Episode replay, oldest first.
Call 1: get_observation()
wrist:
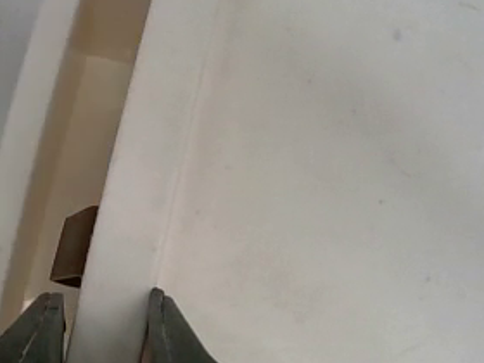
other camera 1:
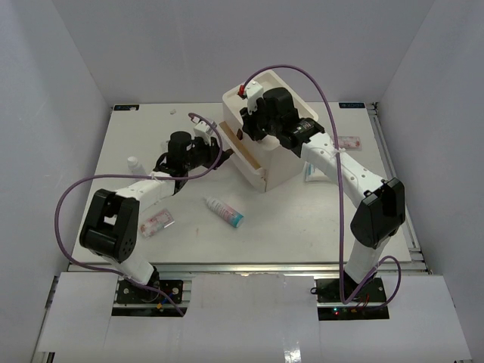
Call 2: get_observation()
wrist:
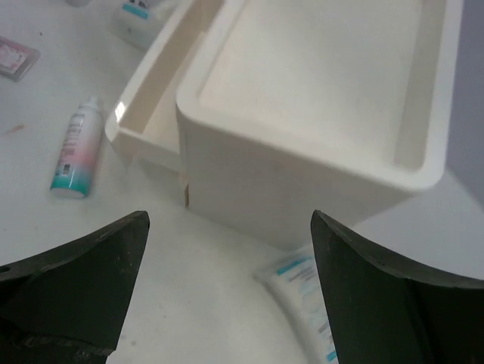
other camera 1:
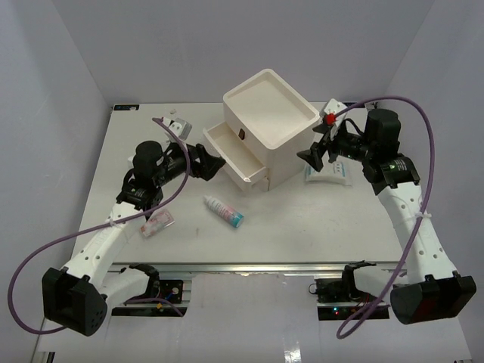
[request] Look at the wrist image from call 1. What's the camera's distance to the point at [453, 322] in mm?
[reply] The distance from the camera to the point at [453, 322] is 161 mm.
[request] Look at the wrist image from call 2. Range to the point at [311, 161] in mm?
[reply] The point at [311, 161] is at a depth of 198 mm.
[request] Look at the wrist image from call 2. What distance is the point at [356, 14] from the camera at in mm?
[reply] From where the picture was taken, the point at [356, 14] is about 291 mm away.
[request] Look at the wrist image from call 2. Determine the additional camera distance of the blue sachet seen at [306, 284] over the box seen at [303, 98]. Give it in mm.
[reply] The offset in depth of the blue sachet seen at [306, 284] relative to the box seen at [303, 98] is 144 mm.
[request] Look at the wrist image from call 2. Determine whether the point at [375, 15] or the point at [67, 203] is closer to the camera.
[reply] Between the point at [375, 15] and the point at [67, 203], the one more in the foreground is the point at [375, 15].
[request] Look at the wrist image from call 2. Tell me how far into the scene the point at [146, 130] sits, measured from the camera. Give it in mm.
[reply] As far as I can tell, the point at [146, 130] is 372 mm from the camera.
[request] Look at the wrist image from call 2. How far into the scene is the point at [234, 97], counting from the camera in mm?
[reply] The point at [234, 97] sits 233 mm from the camera.
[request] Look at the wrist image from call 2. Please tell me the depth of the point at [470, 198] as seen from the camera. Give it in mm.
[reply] The camera depth at the point at [470, 198] is 530 mm.
